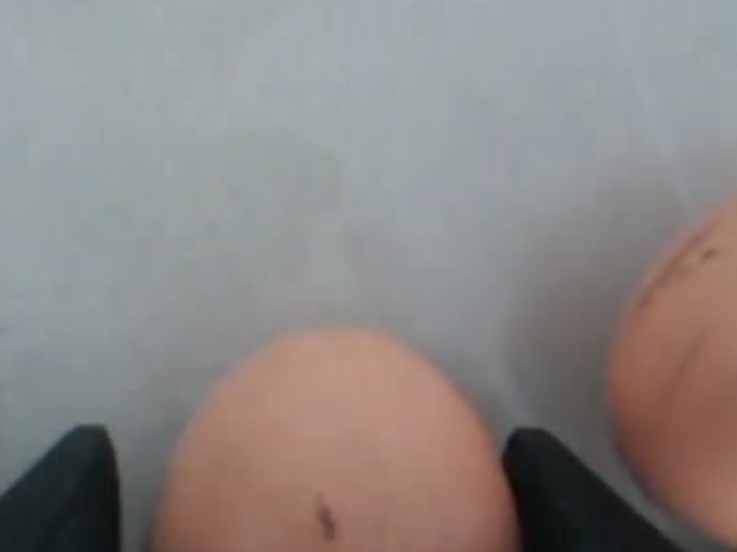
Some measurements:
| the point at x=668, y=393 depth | 104 mm |
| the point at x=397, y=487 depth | 95 mm |
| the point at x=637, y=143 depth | 139 mm |
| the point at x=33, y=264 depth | 127 mm |
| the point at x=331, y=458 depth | 96 mm |
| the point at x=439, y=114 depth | 134 mm |
